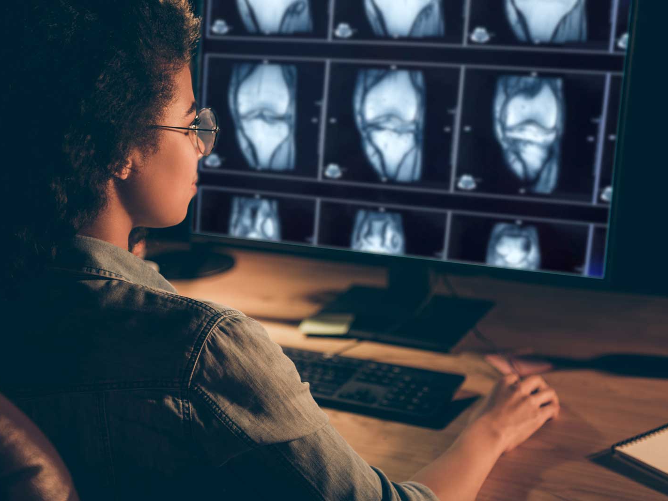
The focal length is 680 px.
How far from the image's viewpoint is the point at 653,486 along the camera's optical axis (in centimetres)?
83

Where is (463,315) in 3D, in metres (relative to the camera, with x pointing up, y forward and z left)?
(-0.13, 1.39, -0.26)

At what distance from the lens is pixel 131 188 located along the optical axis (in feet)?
2.62

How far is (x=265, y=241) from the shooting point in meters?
1.40

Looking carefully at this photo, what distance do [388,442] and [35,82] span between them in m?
0.61

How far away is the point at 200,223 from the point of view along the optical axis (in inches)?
58.0

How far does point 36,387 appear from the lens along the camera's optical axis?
0.63 metres

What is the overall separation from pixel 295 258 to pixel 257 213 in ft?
1.35

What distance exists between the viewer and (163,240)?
1866 mm

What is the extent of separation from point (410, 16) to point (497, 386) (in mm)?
663

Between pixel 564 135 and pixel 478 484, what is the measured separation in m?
0.66

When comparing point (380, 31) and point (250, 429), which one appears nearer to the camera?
point (250, 429)

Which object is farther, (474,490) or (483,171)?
(483,171)

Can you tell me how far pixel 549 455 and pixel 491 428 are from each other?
3.4 inches

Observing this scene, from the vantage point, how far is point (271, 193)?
54.7 inches

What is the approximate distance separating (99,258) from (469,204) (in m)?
0.75

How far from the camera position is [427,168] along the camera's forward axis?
1284mm

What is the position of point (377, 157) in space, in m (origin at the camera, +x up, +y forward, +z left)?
(0.18, 1.30, -0.08)

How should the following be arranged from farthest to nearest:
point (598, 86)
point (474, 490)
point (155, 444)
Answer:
1. point (598, 86)
2. point (474, 490)
3. point (155, 444)

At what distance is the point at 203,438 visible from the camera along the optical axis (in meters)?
0.62

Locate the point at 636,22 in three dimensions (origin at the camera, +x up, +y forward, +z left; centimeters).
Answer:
(38, 114, -50)

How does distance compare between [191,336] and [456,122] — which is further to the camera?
[456,122]

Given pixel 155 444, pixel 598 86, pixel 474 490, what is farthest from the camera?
pixel 598 86
